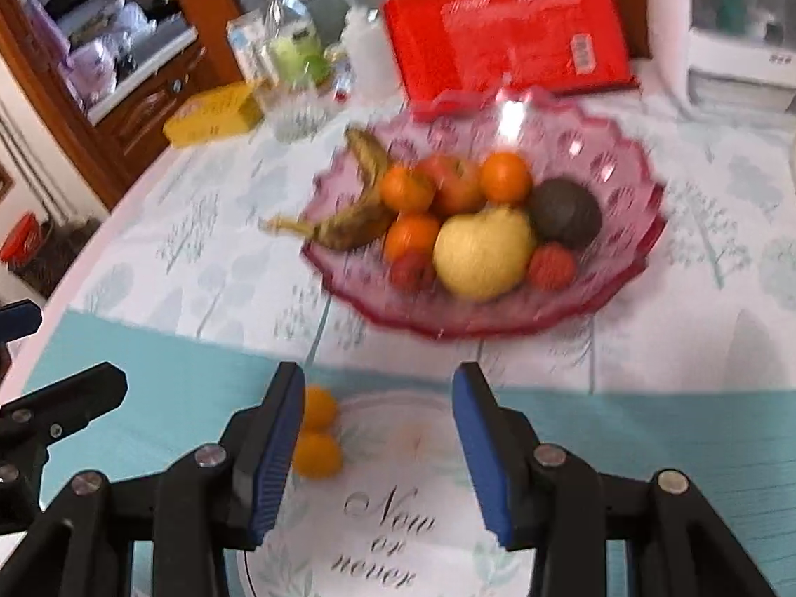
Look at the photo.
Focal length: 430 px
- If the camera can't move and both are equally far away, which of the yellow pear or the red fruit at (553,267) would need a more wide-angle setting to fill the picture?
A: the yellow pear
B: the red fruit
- A
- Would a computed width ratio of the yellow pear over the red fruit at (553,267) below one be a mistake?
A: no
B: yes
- B
